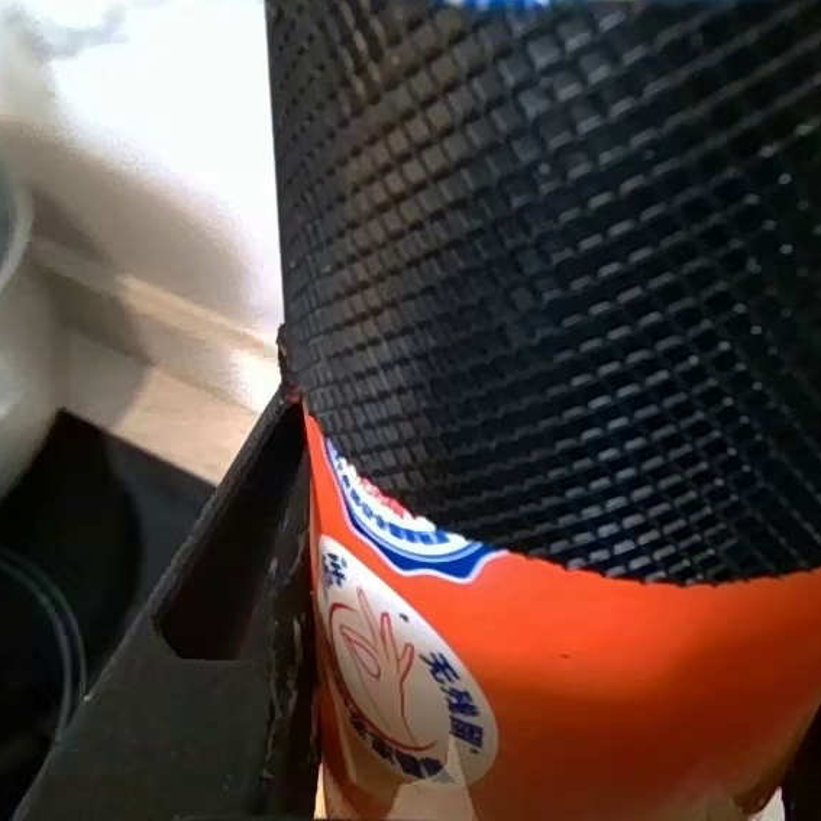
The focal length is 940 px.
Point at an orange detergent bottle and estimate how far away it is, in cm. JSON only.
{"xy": [568, 710], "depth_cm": 7.7}
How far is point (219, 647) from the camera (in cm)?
9.2
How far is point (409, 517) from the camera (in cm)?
7.2
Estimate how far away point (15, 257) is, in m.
0.410
